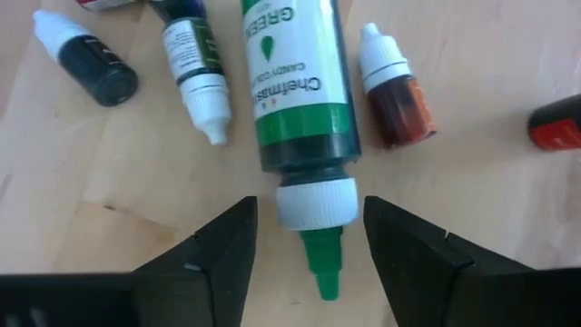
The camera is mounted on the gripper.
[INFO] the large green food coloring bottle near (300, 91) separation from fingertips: 0.046 meters
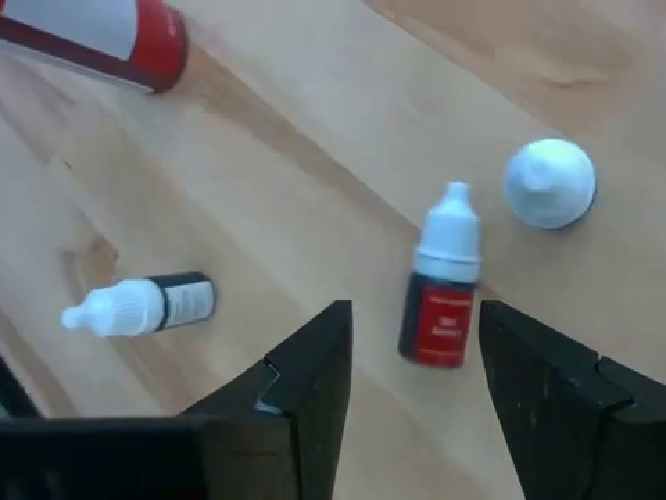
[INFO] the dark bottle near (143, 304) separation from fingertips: 0.092 meters
